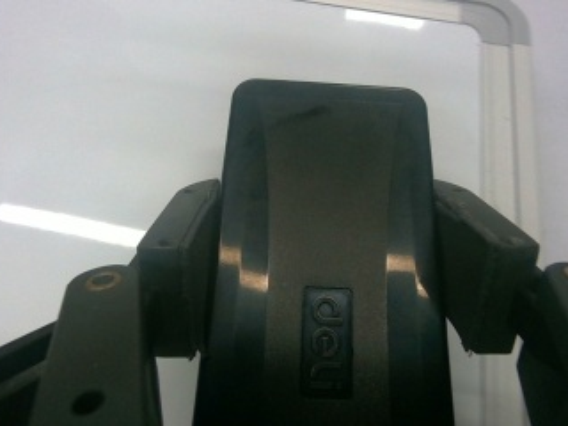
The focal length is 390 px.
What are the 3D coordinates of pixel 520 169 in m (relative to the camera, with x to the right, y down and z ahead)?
(0.077, -0.014, 0.123)

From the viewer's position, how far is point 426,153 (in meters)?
0.088

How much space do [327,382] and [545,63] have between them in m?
0.154

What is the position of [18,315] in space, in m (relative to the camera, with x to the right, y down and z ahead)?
(-0.075, 0.029, 0.109)

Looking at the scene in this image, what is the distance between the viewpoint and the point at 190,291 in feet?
0.231

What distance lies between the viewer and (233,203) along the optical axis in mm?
85

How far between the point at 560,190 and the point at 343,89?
0.091 meters

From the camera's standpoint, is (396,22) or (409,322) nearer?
(409,322)

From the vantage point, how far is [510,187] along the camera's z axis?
121 millimetres

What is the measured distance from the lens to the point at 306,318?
7.4 cm

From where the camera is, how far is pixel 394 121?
9.1 centimetres

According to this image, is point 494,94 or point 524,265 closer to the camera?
point 524,265

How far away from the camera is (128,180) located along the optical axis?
12.4cm

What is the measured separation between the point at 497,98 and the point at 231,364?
4.95 inches

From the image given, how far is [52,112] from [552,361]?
15.4 cm

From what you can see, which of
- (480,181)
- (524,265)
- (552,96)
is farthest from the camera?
(552,96)

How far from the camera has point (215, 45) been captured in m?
0.144

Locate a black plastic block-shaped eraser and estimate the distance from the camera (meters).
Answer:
(325, 205), 0.083 meters
